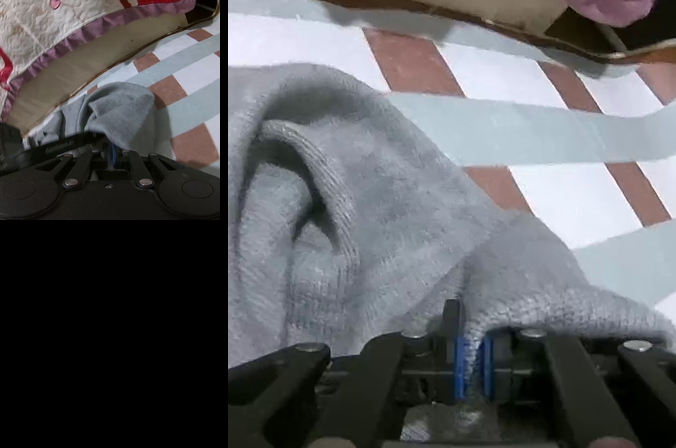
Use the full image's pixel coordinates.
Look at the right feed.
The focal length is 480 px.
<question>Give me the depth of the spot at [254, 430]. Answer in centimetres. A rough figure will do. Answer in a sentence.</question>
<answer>The spot at [254, 430] sits 6 cm from the camera.</answer>
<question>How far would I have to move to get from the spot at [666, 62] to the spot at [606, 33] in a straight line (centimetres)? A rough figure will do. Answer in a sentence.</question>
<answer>Between the spot at [666, 62] and the spot at [606, 33], the distance is 9 cm.</answer>
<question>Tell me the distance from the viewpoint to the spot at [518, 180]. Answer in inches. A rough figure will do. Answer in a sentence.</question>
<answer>The spot at [518, 180] is at a depth of 12 in.</answer>
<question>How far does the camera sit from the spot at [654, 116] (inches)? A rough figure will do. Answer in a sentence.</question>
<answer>Seen from the camera, the spot at [654, 116] lies at a depth of 20 in.</answer>
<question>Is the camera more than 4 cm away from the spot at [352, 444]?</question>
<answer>Yes</answer>
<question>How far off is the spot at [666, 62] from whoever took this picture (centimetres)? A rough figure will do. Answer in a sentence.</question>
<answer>The spot at [666, 62] appears at a camera distance of 54 cm.</answer>
